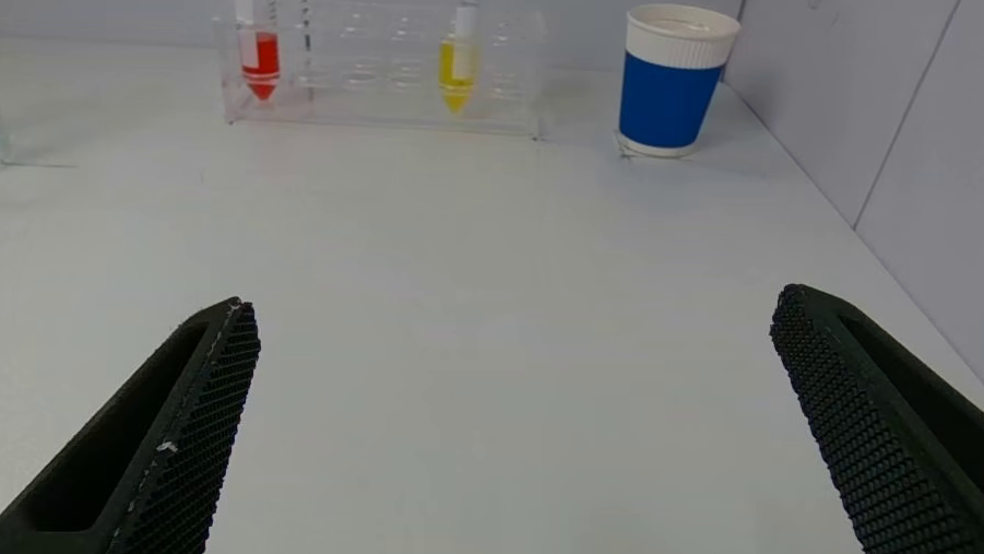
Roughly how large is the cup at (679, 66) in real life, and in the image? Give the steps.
Actual size ≈ 11.1 cm
Opposite edges: (673, 156), (684, 5)
Apparent size = √((684 − 673)² + (156 − 5)²) = 151 px
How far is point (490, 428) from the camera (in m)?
0.30
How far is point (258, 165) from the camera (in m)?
0.47
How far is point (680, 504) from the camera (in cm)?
27.0
